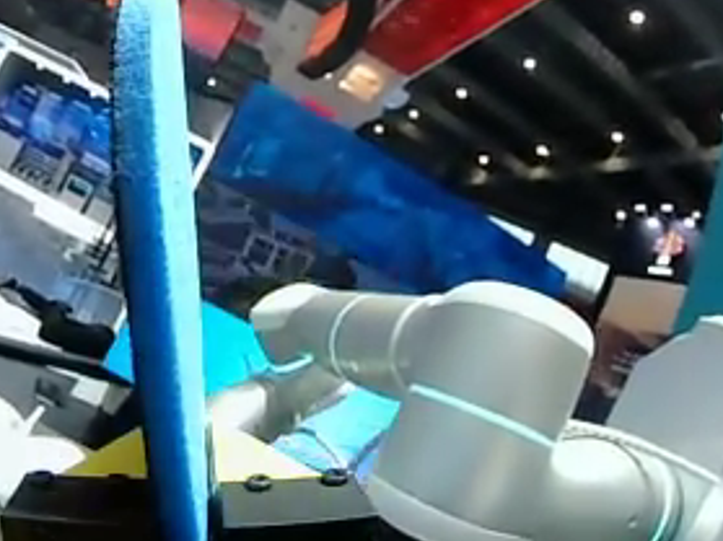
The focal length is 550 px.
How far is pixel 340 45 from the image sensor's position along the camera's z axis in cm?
654.6

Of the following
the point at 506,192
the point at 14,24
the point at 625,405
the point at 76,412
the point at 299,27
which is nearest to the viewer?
the point at 625,405

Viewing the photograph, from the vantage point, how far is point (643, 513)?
0.361 metres

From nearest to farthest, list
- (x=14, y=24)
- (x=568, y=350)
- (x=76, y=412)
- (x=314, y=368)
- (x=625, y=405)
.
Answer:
(x=568, y=350)
(x=625, y=405)
(x=314, y=368)
(x=76, y=412)
(x=14, y=24)

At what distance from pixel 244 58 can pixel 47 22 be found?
8.718 ft

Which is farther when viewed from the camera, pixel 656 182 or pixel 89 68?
pixel 656 182

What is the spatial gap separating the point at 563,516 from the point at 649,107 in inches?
288.04

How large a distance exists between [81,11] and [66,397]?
5.457m

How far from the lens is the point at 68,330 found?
3.099 metres

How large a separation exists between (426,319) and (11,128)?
695.4 cm

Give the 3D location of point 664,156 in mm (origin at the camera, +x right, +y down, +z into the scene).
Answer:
(4445, -1445, 6882)

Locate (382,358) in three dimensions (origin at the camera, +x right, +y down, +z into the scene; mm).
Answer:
(19, 74, 465)

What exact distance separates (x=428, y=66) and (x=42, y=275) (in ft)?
16.682

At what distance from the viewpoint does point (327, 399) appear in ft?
2.290

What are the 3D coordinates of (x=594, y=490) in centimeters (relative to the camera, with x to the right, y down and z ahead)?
(18.3, 16.2, 36.3)

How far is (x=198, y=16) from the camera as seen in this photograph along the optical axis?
6.353 m

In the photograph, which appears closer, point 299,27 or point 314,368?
point 314,368

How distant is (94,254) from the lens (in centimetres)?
548.0

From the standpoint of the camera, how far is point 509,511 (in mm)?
339

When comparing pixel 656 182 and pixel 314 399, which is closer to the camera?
pixel 314 399

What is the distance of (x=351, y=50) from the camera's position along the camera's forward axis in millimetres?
6599

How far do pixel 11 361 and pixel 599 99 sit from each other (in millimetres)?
7127

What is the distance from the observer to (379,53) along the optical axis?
6.680 metres
